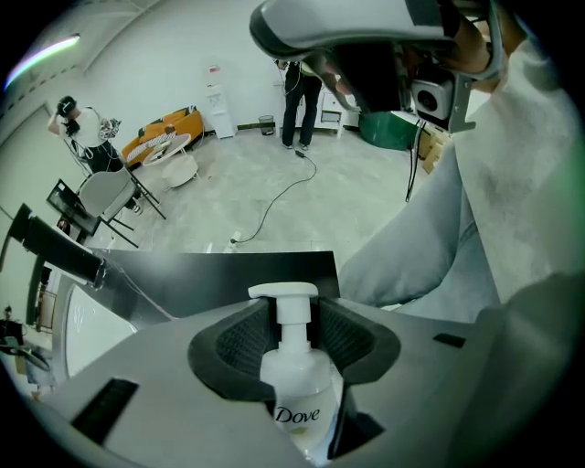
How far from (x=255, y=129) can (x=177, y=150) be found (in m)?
1.634

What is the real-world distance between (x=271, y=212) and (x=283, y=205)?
136 millimetres

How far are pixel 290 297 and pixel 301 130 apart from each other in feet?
6.612

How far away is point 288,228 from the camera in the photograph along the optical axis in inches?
43.29

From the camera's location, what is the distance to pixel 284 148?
68.67 inches

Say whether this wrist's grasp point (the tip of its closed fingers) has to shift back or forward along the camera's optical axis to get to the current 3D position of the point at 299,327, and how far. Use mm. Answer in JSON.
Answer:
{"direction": "back", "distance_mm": 20}

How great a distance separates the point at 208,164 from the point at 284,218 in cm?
142.7

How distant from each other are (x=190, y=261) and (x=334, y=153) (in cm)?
200.2

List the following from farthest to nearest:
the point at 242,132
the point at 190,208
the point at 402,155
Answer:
the point at 242,132, the point at 402,155, the point at 190,208

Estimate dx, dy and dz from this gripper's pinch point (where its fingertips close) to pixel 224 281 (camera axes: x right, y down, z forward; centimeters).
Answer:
(-7.9, -0.2, 2.0)

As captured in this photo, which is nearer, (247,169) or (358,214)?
(358,214)

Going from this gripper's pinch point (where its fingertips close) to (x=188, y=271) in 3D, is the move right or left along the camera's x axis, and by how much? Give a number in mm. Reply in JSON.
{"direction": "left", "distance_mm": 124}

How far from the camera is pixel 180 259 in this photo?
0.137 m

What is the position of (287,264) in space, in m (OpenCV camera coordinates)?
(-0.006, 0.034, 0.143)

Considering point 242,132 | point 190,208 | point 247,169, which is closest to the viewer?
point 190,208

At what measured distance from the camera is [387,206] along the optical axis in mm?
1208

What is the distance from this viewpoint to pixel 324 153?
1663mm

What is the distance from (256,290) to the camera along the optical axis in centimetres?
10.1

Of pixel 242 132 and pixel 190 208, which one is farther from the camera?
pixel 242 132

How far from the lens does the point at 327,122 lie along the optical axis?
179.2cm

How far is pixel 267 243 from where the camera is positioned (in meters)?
1.032

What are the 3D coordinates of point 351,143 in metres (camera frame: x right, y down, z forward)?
(0.908, -1.375, 1.833)

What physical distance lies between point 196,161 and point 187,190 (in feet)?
2.209

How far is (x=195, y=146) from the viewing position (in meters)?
1.933

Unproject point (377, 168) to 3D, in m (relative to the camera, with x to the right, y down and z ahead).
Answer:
(1.072, -0.815, 1.510)

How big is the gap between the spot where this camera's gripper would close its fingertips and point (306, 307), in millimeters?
17

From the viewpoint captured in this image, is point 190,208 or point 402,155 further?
point 402,155
